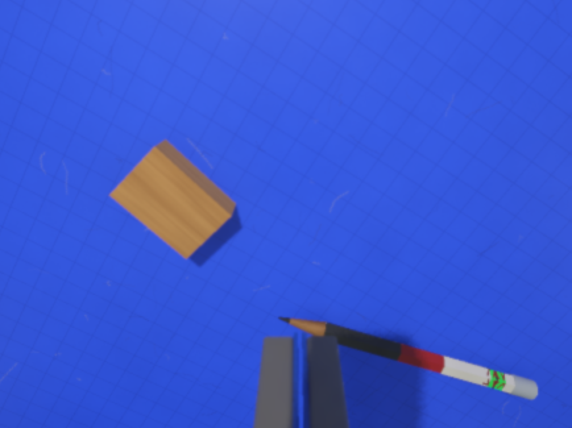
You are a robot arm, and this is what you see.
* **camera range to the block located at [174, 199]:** 17 cm
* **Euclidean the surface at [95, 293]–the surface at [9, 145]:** 8 cm
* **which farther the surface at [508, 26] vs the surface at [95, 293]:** the surface at [95, 293]
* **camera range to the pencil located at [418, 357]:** 20 cm
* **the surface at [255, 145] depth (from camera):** 17 cm
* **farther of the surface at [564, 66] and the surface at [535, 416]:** the surface at [535, 416]
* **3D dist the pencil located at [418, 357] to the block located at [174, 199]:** 14 cm
